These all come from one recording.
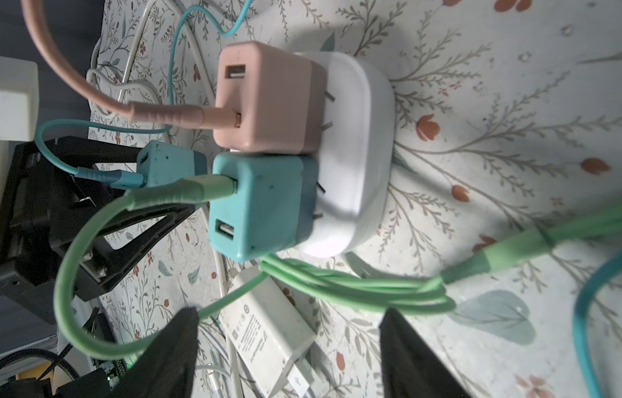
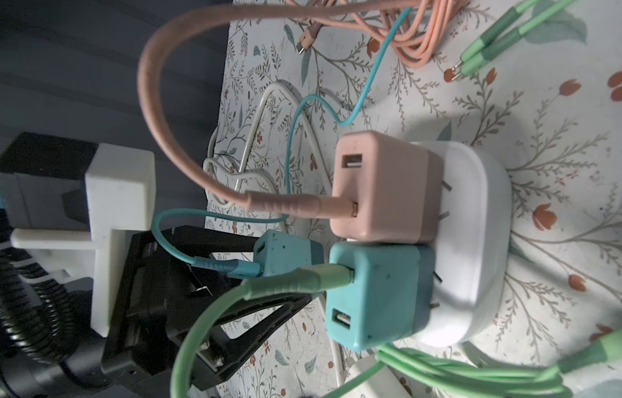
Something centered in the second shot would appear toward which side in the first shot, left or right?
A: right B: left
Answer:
B
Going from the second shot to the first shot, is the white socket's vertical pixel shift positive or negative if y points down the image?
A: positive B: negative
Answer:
B
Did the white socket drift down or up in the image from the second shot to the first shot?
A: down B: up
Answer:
B
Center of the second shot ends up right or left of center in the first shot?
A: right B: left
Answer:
B
